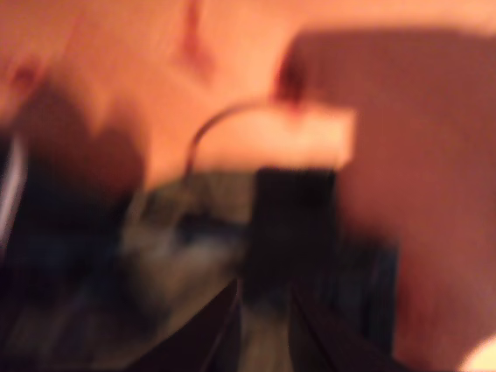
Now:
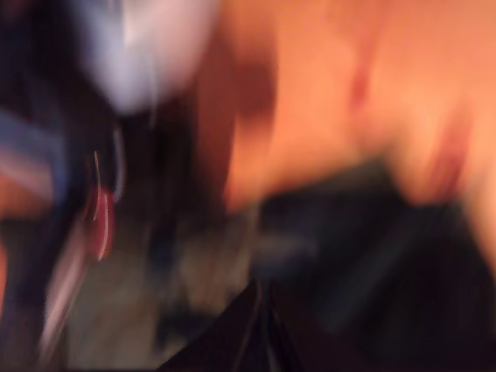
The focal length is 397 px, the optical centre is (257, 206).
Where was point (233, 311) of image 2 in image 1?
on the gripper
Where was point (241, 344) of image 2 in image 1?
on the gripper
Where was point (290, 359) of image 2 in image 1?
on the gripper
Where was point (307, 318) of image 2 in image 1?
on the gripper
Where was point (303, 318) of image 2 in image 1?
on the gripper
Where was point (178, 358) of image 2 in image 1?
on the gripper
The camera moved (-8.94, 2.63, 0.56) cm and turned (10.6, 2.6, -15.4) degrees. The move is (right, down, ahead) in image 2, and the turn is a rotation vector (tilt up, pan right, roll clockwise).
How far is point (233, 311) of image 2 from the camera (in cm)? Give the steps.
Match in image 1: it moves with the camera, so can't triangulate
Depth by eye ≈ 10.5 cm
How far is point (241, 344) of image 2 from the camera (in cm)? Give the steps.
Match in image 1: it moves with the camera, so can't triangulate
Depth by eye ≈ 8.8 cm
